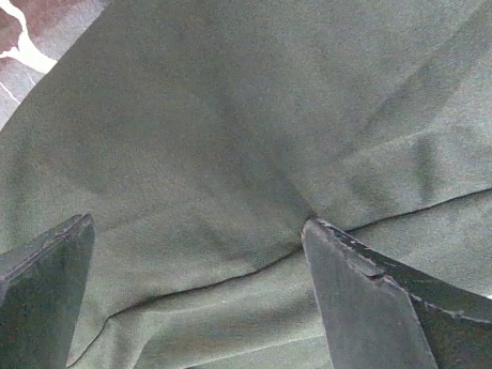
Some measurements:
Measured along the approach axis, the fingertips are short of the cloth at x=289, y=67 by 2.4 cm.
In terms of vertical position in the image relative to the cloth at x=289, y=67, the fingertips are further down.
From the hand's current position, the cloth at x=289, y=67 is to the right.
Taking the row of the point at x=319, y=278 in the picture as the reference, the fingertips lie above it.
